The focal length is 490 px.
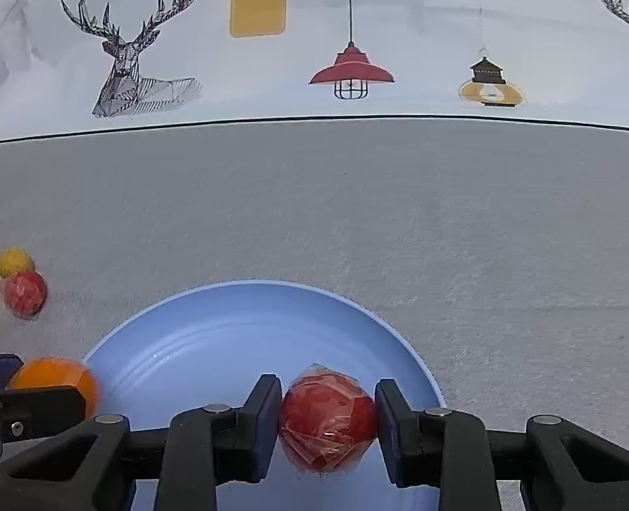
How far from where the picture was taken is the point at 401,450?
0.312 ft

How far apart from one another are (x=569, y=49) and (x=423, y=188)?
267 millimetres

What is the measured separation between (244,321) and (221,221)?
10.2 cm

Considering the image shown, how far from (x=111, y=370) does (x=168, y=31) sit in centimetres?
39.8

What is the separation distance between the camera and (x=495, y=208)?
0.33 m

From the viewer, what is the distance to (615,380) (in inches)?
8.96

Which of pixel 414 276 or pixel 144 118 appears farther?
pixel 144 118

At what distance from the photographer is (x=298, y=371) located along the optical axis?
0.25 meters

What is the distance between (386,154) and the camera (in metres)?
0.38

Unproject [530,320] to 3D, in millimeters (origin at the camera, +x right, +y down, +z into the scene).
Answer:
(124, 37, 263)

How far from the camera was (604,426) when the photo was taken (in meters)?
0.21

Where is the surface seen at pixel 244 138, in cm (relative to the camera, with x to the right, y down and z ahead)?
(-6.1, -10.2, 41.9)

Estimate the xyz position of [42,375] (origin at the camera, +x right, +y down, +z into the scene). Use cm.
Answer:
(-11.0, 4.7, 17.3)

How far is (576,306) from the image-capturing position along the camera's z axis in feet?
0.87

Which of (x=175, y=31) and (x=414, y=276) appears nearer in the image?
(x=414, y=276)

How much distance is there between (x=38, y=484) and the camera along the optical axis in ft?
0.20

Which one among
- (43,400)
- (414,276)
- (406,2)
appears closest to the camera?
(43,400)

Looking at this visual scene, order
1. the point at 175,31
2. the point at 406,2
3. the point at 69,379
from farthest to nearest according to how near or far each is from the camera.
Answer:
the point at 175,31 > the point at 406,2 > the point at 69,379

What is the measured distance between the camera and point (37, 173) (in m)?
0.42

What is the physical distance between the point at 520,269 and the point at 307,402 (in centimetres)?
21.1

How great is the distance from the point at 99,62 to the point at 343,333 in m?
0.46

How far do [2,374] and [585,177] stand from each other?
407mm

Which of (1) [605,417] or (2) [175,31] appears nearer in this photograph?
(1) [605,417]
